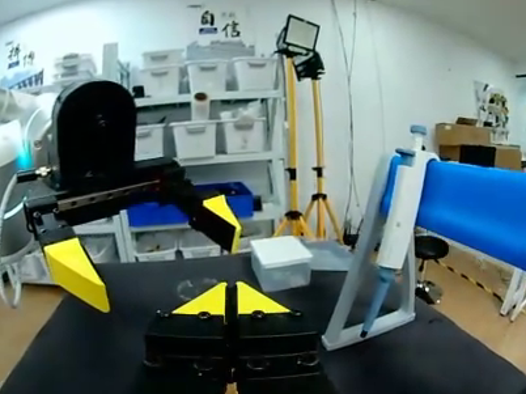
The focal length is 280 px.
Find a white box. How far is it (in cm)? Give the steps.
Location: (194, 135)
Edges: (174, 140), (214, 138)
Size in pixels = √((214 - 174)² + (140 - 138)²) = 40 px
Physical size ≈ 25.6 cm
Distance from the camera = focal length · physical size / size in pixels = 280 · 25.6 / 40 = 179.2 cm
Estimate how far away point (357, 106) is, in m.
2.450
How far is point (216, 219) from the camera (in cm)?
17.9
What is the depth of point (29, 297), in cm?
164.3
